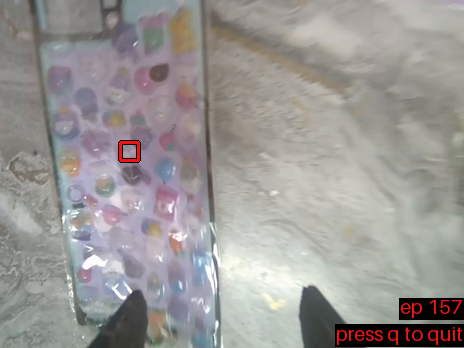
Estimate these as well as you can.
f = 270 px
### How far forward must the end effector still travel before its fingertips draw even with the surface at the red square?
2.6 in

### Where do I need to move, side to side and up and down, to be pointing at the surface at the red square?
Left: 2.0 in / up: 0.8 in

